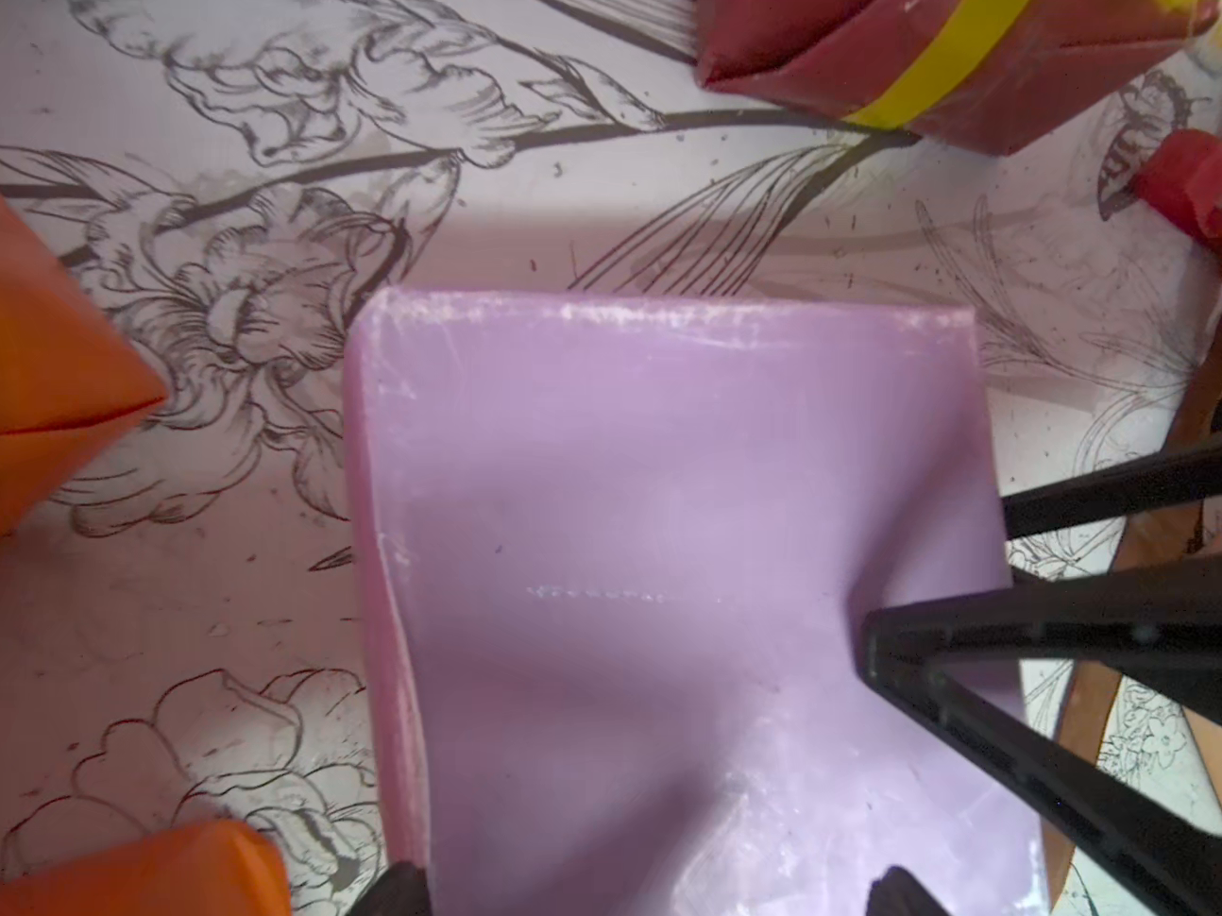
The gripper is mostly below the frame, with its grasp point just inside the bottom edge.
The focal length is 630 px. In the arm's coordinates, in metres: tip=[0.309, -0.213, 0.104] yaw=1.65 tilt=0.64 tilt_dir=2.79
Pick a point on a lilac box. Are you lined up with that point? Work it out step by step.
Lilac box: pixel (649, 492)
Spot straight below the gripper: (624, 859)
Offset right in the image ~ 0.004 m
Offset up in the image ~ 0.061 m
Image right, in the arm's axes = (cos(yaw), sin(yaw)) = (cos(1.65), sin(1.65)) = (-0.079, 0.997)
Image up, in the arm's axes = (-sin(yaw), cos(yaw)) = (-0.997, -0.079)
Move = offset right * image right + offset up * image up = 0.004 * (-0.079, 0.997) + 0.061 * (-0.997, -0.079) = (-0.061, -0.001) m
Target = tip + move = (0.309, -0.213) + (-0.061, -0.001) = (0.248, -0.214) m
Length of the move = sqrt((-0.061)**2 + (-0.001)**2) = 0.061 m
Lined up (within 0.02 m)? 0.061 >= 0.02, so no
